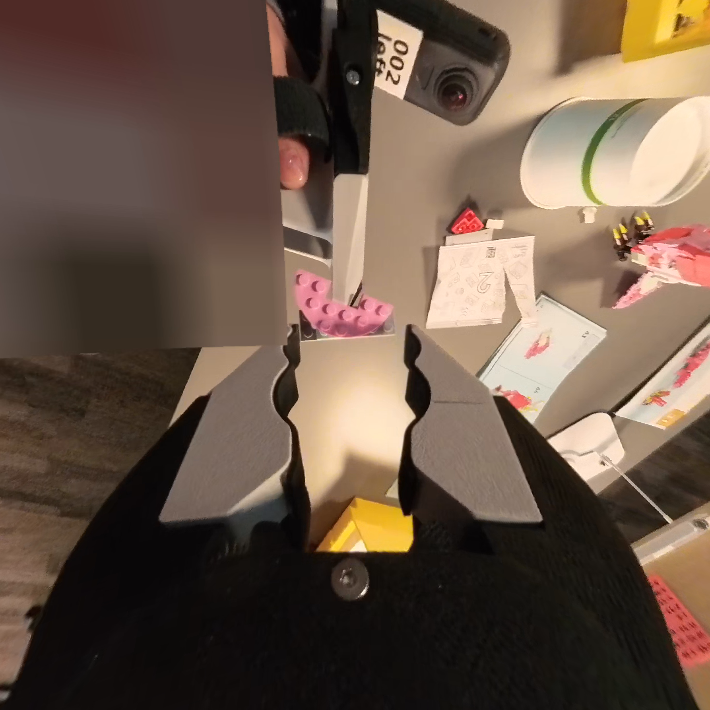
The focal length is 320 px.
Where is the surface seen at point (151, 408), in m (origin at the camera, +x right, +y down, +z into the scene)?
(-0.759, 0.202, 1.187)

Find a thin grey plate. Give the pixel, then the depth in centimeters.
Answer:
[385,329], 15.8 centimeters

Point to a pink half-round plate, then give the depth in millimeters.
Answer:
[335,309], 152 millimeters

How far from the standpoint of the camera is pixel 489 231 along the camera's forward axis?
0.331 m

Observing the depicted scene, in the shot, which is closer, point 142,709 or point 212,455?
point 142,709

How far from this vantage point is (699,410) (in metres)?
0.536

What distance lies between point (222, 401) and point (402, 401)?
1.192ft

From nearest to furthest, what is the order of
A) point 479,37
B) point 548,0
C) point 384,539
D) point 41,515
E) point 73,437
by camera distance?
point 479,37 → point 548,0 → point 384,539 → point 73,437 → point 41,515

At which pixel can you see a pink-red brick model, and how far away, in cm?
[682,260], 29.4 cm

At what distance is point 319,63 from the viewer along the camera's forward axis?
15.1 cm

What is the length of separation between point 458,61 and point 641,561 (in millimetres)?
564

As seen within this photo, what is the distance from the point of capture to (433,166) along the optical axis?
0.296 meters

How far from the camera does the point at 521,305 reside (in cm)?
36.8

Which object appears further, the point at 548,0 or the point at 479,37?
the point at 548,0

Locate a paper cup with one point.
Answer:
(624, 152)

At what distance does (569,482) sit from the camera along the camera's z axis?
6.9 cm

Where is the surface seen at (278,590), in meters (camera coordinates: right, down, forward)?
(-0.012, 0.036, 0.049)

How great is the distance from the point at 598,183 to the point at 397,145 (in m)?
0.162

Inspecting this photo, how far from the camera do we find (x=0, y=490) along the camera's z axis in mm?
1240

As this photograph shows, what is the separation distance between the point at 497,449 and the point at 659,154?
27.1 centimetres

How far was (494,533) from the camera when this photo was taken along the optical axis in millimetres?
60
